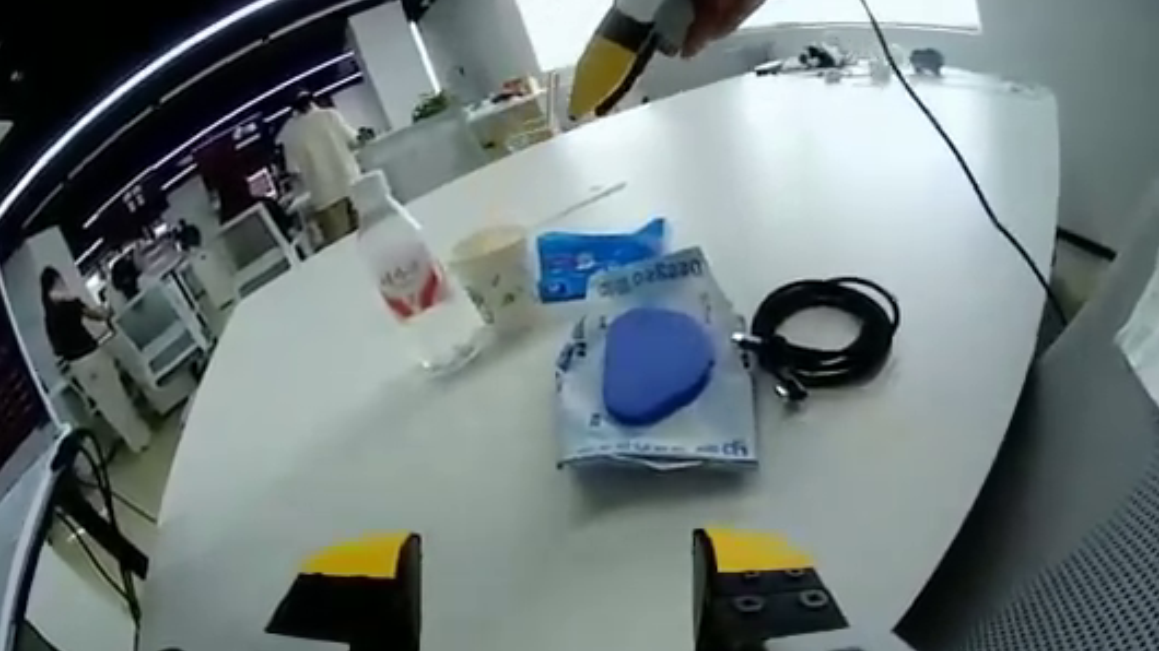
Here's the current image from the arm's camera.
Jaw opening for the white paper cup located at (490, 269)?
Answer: Approx. 5.6 cm
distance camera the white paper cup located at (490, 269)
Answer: Approx. 36.5 cm
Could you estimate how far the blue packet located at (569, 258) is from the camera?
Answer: Approx. 45.0 cm
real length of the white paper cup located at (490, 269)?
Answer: Approx. 9.6 cm
